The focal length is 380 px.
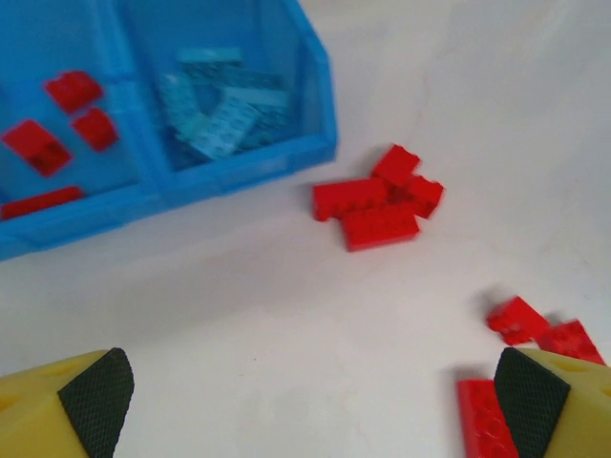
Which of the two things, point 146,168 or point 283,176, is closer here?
point 146,168

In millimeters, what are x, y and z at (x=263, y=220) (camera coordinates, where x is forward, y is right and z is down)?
(347, -39, -7)

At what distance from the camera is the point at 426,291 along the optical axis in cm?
32.4

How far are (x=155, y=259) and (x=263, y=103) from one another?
17.6cm

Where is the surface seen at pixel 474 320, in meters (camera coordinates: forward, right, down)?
(0.316, 0.142, 0.077)

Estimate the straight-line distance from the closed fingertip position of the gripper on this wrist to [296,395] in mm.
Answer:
215

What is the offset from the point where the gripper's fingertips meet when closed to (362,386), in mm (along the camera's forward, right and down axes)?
(197, 42, 88)

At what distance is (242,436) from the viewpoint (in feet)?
0.899

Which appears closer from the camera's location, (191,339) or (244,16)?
(191,339)

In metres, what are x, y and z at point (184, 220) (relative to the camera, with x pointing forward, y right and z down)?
(0.344, -0.111, -0.007)

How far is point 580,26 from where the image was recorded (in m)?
0.476

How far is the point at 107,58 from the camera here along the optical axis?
27.3 centimetres

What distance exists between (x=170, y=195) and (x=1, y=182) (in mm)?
169

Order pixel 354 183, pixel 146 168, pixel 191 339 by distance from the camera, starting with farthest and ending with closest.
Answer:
pixel 354 183 → pixel 191 339 → pixel 146 168

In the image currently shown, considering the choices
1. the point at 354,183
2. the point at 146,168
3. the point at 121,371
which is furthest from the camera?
the point at 354,183

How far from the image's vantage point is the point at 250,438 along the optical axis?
27.4 centimetres

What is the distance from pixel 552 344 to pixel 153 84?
42.8cm

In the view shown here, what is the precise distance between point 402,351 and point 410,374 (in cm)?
1.8

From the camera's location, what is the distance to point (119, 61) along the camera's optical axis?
27.3 cm

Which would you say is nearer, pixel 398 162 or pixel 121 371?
pixel 121 371

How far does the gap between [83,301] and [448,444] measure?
31.0 cm

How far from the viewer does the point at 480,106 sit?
0.414 metres

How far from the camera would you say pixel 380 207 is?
1.094 feet

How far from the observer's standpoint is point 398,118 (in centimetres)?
40.3

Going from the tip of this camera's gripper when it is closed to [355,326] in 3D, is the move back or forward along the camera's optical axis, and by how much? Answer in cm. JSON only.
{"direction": "forward", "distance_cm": 21.6}

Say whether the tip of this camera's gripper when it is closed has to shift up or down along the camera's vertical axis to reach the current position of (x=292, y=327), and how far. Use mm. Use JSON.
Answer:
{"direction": "down", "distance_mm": 47}

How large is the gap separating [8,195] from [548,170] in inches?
20.45
